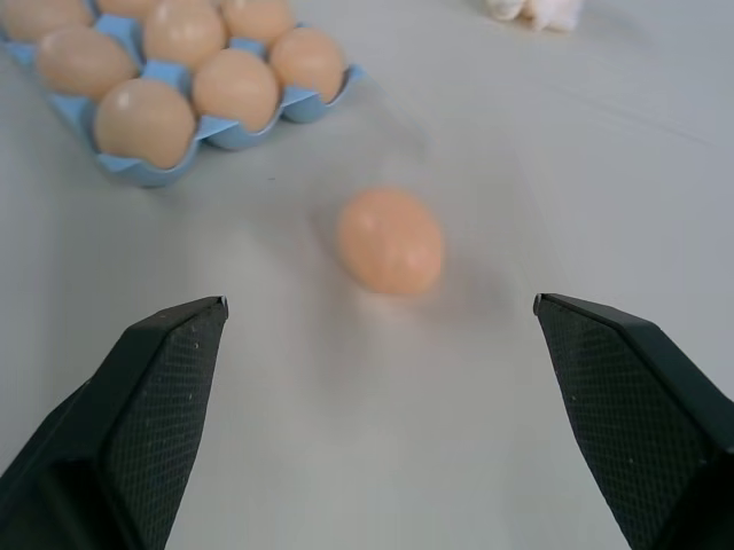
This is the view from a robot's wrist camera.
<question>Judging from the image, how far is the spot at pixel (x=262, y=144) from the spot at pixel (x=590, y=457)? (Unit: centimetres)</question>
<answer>22.1 cm</answer>
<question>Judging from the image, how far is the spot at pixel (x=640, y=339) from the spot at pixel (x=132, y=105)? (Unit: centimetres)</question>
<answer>20.5 cm</answer>
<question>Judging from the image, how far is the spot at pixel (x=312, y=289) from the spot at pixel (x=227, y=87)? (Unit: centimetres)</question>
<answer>10.7 cm</answer>
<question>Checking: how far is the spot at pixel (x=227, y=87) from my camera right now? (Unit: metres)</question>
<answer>0.215 m</answer>
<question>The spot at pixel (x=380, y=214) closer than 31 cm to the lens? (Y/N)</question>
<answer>Y</answer>
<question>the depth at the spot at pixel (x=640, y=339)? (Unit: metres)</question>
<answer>0.072 m</answer>
